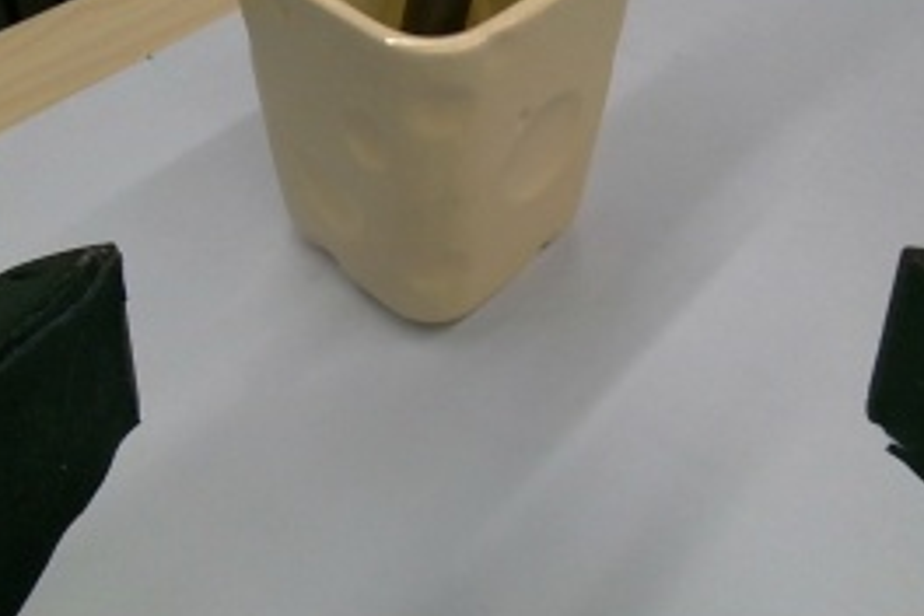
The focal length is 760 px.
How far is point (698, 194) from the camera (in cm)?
28.2
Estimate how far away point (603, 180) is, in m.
0.286
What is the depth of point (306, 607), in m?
0.191
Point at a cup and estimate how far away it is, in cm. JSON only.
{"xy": [428, 127], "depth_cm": 17.1}
